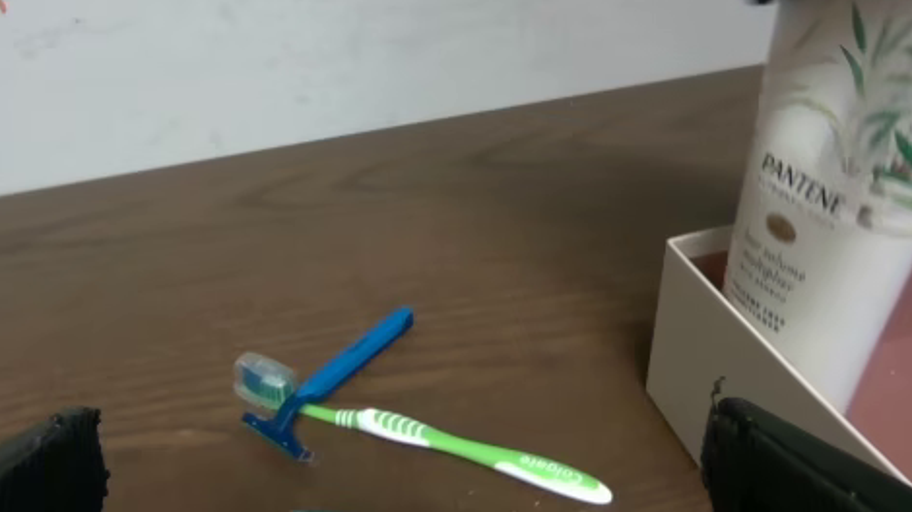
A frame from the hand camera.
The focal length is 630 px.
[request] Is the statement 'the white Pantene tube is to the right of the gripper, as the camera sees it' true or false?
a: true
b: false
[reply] a: true
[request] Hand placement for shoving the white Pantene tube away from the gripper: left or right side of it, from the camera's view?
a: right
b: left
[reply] b: left
